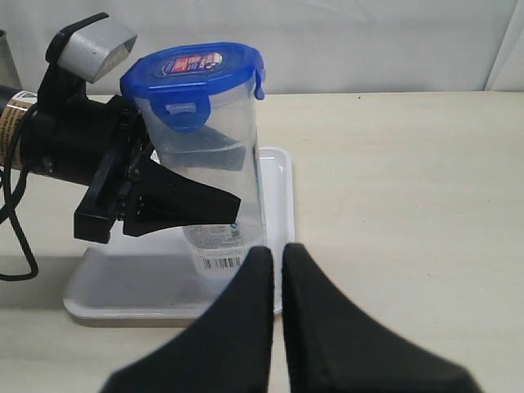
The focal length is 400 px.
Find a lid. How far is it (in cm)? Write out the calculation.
Position in the image: (177, 78)
Edges: (148, 100), (262, 62)
Size in pixels = √((262 − 148)² + (100 − 62)²) = 120 px
True size ≈ 7.4 cm
Distance = focal length × true size / size in pixels = 400 × 7.4 / 120 = 24.7 cm
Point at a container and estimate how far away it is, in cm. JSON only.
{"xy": [193, 92], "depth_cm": 22.5}
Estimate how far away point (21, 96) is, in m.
0.263
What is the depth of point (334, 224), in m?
0.415
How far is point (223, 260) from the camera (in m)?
0.335
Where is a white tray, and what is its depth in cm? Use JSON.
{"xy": [132, 278], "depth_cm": 36.7}
